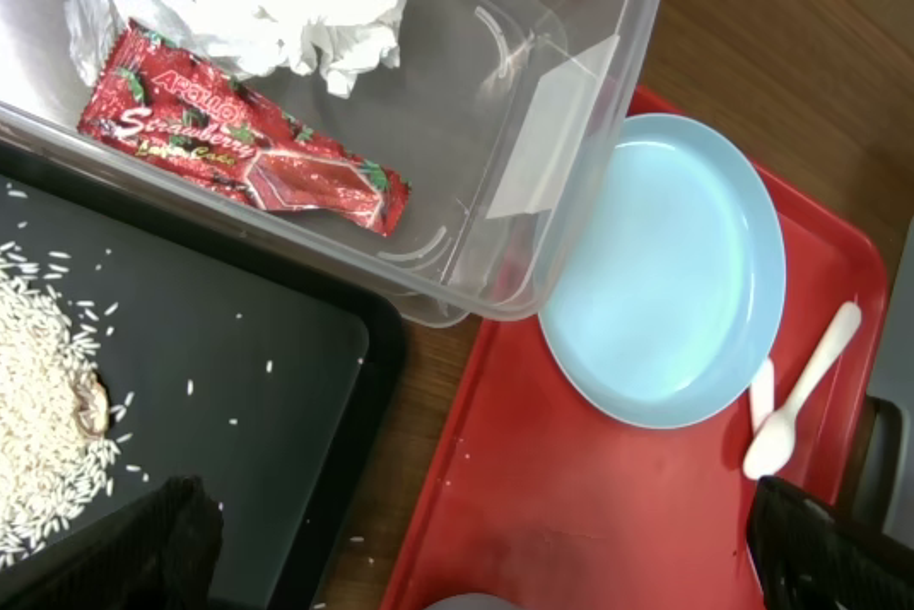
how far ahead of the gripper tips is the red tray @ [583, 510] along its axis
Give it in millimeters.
Roughly 171 millimeters ahead of the tips.
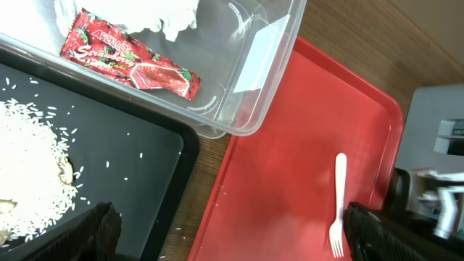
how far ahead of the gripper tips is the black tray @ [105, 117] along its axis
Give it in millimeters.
Roughly 157 millimeters ahead of the tips.
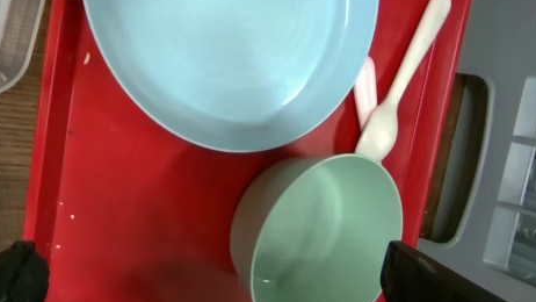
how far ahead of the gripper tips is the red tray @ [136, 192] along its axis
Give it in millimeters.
Roughly 103 millimeters ahead of the tips.
